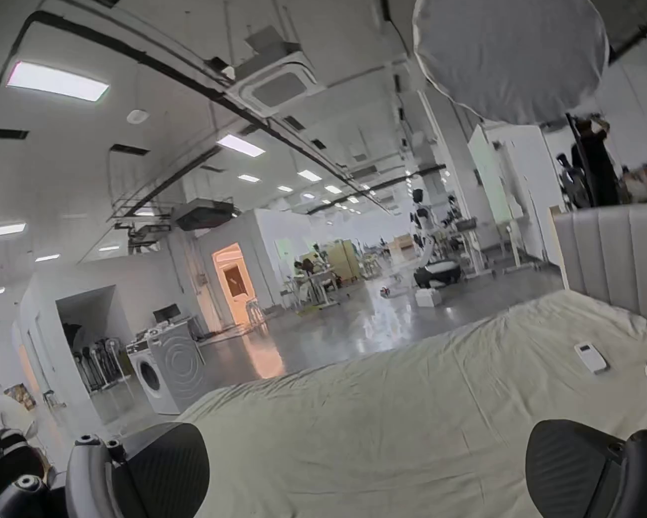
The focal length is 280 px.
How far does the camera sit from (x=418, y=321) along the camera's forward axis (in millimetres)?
2885

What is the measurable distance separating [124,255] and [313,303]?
18.007 feet

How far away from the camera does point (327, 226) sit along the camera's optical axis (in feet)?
26.246

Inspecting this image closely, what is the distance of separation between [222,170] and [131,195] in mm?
2820

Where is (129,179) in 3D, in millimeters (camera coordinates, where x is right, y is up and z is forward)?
(-5452, 2303, 6633)

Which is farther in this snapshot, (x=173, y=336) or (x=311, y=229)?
(x=311, y=229)

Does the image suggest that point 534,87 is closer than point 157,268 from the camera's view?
Yes

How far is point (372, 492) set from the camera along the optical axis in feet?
1.381

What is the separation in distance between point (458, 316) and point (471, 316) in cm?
15.8

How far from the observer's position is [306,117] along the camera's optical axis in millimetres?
7370

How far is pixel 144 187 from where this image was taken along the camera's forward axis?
7.060 m

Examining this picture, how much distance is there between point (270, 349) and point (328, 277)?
343.7 cm

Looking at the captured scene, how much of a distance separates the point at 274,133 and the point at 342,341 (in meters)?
4.076

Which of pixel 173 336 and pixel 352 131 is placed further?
pixel 352 131

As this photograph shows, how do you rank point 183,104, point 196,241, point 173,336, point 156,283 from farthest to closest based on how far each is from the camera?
point 196,241 → point 156,283 → point 183,104 → point 173,336

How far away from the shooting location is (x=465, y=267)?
14.170 ft

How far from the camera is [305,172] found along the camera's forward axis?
7.972 meters

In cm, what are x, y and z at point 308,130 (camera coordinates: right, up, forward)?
(-51.7, 376.7, 783.8)

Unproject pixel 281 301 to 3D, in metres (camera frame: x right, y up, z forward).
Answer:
(-1.137, -1.110, 7.469)

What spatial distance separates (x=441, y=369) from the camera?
81.1 cm

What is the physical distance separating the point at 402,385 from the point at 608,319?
2.379ft

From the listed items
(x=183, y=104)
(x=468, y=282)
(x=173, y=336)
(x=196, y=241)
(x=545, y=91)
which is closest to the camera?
(x=545, y=91)

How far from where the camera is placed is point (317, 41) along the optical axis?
466.4 centimetres
